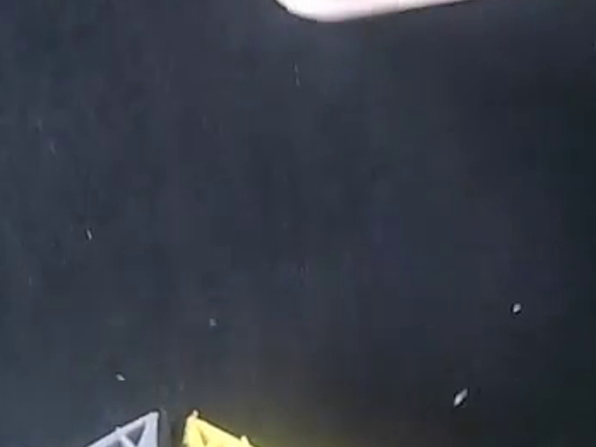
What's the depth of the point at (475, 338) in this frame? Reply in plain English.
About 7.0 in from the camera.
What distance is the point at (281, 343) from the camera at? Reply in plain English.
I'd estimate 7.1 in.
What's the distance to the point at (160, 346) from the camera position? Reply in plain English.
7.2 in from the camera.
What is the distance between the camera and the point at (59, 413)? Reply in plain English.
Roughly 6.9 in from the viewpoint.
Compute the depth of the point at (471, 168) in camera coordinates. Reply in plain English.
About 7.6 in from the camera.
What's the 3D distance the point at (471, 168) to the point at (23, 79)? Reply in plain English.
4.6 in or so.
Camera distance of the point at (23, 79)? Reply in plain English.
It's roughly 8.0 in from the lens.
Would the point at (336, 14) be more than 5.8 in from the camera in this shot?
Yes
